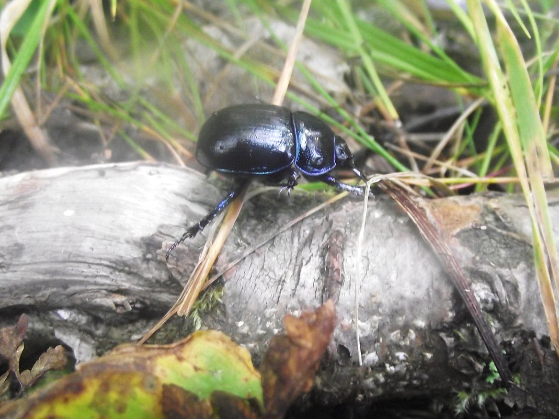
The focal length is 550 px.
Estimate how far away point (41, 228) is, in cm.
6.8
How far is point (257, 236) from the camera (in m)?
0.069
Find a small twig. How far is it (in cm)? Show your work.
Pixel: (453, 273)
Edges: (390, 182), (511, 380)
Span in the image = sqrt((511 - 390)^2 + (380 - 182)^2) = 232 px
Real span: about 2.7 cm
Depth = focal length * real span / span in the image = 550 * 2.7 / 232 = 6.4 cm
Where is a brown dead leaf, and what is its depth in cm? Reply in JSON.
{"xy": [44, 365], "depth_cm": 6.0}
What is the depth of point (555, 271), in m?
0.060
